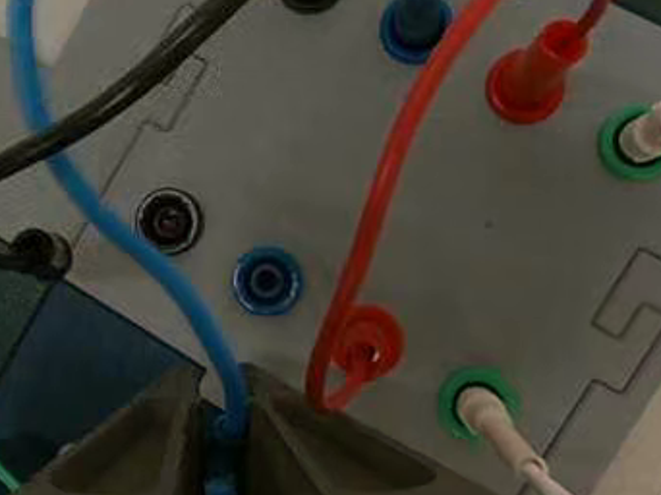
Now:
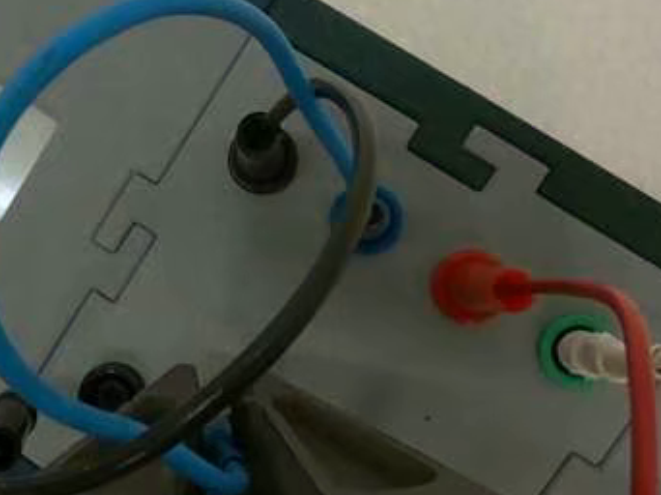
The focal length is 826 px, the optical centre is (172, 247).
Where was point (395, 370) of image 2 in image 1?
[452, 178]
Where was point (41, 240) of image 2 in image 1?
[94, 78]
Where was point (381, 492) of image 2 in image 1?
on the gripper
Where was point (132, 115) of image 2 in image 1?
out of view
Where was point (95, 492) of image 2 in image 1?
on the gripper
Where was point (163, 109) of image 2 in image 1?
out of view
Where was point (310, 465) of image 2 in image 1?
on the gripper
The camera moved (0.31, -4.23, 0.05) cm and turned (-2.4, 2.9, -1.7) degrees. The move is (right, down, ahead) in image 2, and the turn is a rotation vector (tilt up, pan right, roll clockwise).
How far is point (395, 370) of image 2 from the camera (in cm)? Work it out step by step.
In image 1: (452, 178)
Lens distortion: small
With the camera's turn undone = (452, 178) rotated by (2.4, -2.9, 1.7) degrees = (410, 152)
Parallax in y = 152 - 370 = -218 px
Pixels from centre = 152 - 247 = -95 px
Depth = (focal length · move down - pixels from centre · move ahead) / parallax = (826 · (-4.23) - (-95) · 0.05) / (-218) = (-3493.98 - (-4.75)) / (-218) = -3489.23 / (-218) = 16.0 cm
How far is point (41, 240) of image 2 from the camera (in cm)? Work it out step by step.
In image 1: (94, 78)
Lens distortion: small
With the camera's turn undone = (94, 78) rotated by (2.4, -2.9, 1.7) degrees = (56, 38)
Parallax in y = 38 - 240 = -202 px
Pixels from centre = 38 - 247 = -209 px
Depth = (focal length · move down - pixels from centre · move ahead) / parallax = (826 · (-4.23) - (-209) · 0.05) / (-202) = (-3493.98 - (-10.45)) / (-202) = -3483.53 / (-202) = 17.2 cm
